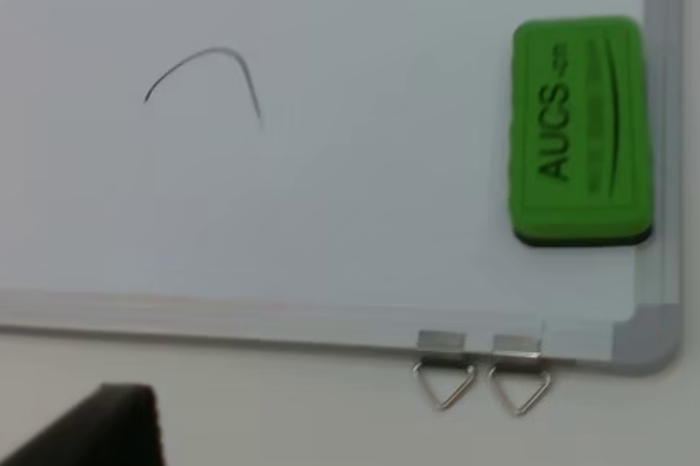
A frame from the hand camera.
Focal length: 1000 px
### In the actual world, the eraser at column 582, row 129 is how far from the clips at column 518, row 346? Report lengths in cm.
9.9 centimeters.

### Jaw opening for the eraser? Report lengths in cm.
5.9 centimeters.

